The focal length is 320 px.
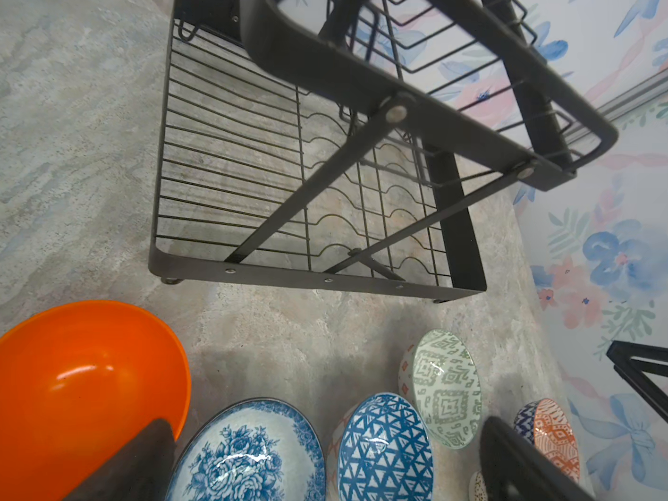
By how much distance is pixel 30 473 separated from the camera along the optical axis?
0.18m

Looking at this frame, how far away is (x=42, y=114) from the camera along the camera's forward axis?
264mm

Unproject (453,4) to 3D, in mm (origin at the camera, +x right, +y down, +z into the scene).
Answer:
(34, -66, 92)

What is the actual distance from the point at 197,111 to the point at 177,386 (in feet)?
0.89

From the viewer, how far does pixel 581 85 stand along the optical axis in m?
0.63

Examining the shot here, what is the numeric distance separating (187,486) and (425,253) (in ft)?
1.25

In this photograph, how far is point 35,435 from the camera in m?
0.19

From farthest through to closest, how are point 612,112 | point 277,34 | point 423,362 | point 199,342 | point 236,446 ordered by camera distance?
point 612,112, point 423,362, point 199,342, point 236,446, point 277,34

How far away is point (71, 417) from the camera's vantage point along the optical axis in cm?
20.6

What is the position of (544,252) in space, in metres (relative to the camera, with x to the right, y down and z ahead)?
(0.497, 0.004, 0.758)

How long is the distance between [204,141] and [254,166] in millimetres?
58

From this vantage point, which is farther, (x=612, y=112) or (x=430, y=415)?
(x=612, y=112)

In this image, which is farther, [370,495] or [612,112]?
[612,112]

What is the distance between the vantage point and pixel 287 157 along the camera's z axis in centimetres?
40.4

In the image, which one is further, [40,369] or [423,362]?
[423,362]

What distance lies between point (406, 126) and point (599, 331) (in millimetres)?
758

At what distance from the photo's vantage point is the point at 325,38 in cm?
9.7

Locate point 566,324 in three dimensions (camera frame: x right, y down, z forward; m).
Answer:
(0.507, 0.151, 0.701)

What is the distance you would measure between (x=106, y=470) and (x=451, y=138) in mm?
159

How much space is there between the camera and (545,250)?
2.482 ft

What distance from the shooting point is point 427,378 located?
1.352ft

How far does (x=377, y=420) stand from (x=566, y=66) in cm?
65.8

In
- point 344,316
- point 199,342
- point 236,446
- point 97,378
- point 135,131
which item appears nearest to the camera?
point 97,378
